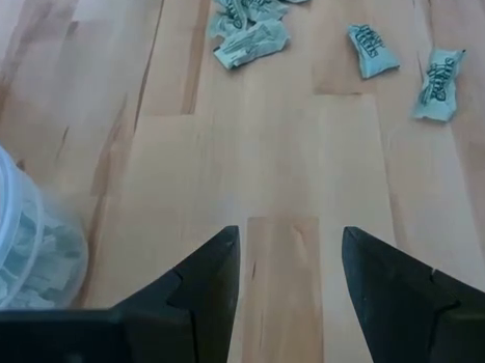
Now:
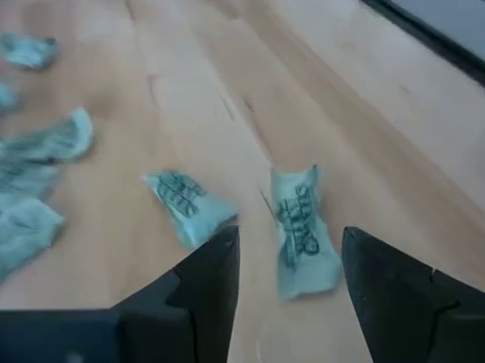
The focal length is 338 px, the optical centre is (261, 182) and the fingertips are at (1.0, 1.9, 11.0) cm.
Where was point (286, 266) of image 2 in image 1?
[421, 102]
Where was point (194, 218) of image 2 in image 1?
[374, 59]
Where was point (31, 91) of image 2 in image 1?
out of view
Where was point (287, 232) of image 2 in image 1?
[429, 82]
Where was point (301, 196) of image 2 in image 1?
[448, 64]
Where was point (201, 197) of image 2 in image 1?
[382, 48]
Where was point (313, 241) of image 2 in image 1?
[443, 94]
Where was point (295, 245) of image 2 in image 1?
[432, 91]
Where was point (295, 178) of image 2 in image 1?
[447, 54]
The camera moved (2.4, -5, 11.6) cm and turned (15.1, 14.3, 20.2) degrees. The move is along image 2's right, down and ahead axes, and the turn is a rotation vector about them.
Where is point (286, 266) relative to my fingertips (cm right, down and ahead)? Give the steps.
Same point in image 1: (421, 102)
Lens distortion: small
With the camera's turn undone = (421, 102) rotated by (-15.1, -14.3, -20.2) degrees = (306, 163)
Shift in y = 163 − 266 = -103 px
Pixels from centre = 163 − 182 = -19 px
Depth = (focal length × move down − pixels from centre × move ahead) / shift = (338 × (-5) − (-19) × 11.6) / (-103) = (-1690 − (-220.4)) / (-103) = -1469.6 / (-103) = 14.3 cm
Right of the camera = (x − centre x) × depth / focal length = (286 − 261) × 14.3 / 338 = 1.1 cm
Down from the camera = (y − centre y) × depth / focal length = (266 − 182) × 14.3 / 338 = 3.6 cm
Offset = (right, down, depth) − fingertips = (1.1, 3.6, 14.3) − (1.0, 1.9, 11.0) = (0.1, 1.7, 3.3) cm
Between the fingers? no
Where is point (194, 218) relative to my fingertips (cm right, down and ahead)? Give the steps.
Same point in image 1: (374, 59)
Lens distortion: small
With the camera's turn undone = (374, 59) rotated by (-15.1, -14.3, -20.2) degrees = (254, 140)
Shift in y = 140 − 218 = -78 px
Pixels from centre = 140 − 182 = -42 px
Depth = (focal length × move down − pixels from centre × move ahead) / shift = (338 × (-5) − (-42) × 11.6) / (-78) = (-1690 − (-487.2)) / (-78) = -1202.8 / (-78) = 15.4 cm
Right of the camera = (x − centre x) × depth / focal length = (194 − 261) × 15.4 / 338 = -3.1 cm
Down from the camera = (y − centre y) × depth / focal length = (218 − 182) × 15.4 / 338 = 1.6 cm
Offset = (right, down, depth) − fingertips = (-3.1, 1.6, 15.4) − (1.0, 1.9, 11.0) = (-4.1, -0.3, 4.4) cm
Between the fingers? no
